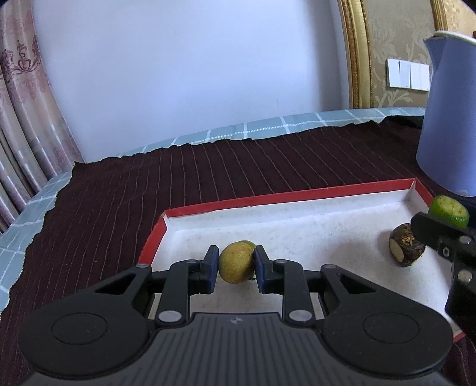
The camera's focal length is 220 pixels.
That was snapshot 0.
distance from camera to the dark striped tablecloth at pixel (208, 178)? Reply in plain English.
Roughly 356 millimeters.
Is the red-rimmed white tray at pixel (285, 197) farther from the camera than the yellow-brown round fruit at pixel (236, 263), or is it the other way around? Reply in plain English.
The red-rimmed white tray is farther.
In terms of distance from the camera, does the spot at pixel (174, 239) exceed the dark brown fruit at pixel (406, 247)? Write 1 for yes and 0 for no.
1
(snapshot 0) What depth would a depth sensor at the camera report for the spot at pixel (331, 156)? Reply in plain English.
338 millimeters or so.
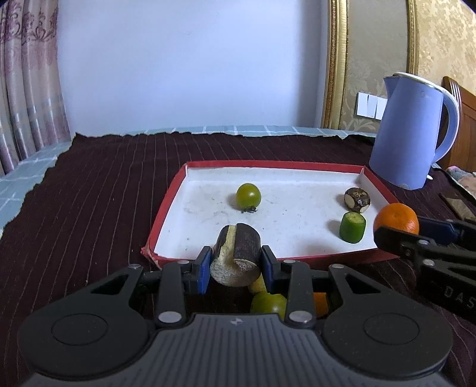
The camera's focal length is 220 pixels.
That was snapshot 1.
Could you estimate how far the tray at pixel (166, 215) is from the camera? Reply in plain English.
Looks like 258 millimeters.
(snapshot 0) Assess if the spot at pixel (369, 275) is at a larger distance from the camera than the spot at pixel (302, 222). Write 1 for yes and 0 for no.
0
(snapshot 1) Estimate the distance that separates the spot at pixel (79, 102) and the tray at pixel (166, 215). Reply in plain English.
Best guess: 1008 millimeters.
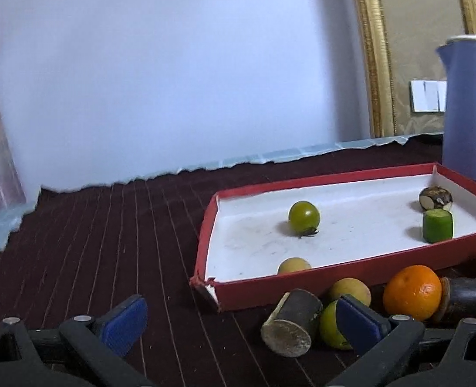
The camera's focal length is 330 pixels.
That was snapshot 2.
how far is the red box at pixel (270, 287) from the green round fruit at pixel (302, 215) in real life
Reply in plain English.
Estimated: 120 millimeters.
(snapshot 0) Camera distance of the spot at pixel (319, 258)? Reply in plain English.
About 201 millimeters from the camera.
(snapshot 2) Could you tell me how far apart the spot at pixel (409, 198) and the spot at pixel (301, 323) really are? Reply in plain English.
About 282 millimeters apart.
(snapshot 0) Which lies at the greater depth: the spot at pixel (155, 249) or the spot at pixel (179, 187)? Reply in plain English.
The spot at pixel (179, 187), it's more distant.
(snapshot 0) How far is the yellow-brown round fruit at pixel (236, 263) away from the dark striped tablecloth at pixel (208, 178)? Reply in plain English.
It comes to 241 millimeters.
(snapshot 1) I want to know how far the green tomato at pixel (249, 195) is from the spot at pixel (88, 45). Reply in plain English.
Roughly 1047 millimeters in a straight line.
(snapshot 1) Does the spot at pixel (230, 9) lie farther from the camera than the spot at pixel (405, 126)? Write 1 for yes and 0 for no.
1
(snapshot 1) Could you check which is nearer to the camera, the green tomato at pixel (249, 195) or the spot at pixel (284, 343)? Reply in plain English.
The spot at pixel (284, 343) is closest.
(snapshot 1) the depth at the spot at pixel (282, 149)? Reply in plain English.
That's 484 millimeters.
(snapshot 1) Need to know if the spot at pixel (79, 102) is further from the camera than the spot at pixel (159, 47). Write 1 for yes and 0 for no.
1
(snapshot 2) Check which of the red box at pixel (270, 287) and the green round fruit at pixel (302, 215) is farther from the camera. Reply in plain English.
The green round fruit is farther.
